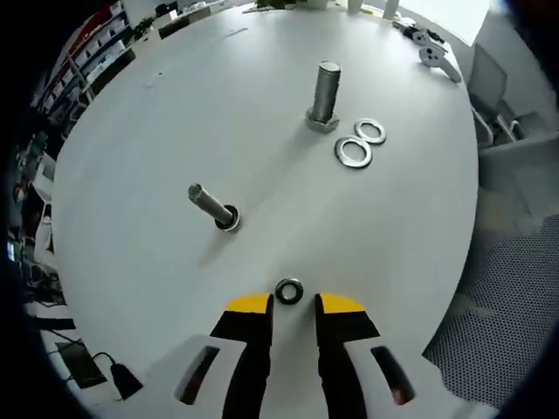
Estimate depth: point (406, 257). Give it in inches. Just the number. 5.0
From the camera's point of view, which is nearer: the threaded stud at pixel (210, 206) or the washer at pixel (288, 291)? threaded stud
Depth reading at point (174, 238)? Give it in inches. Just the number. 5.4
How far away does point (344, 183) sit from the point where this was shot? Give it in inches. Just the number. 5.8
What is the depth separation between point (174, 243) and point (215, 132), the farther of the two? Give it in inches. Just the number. 1.3
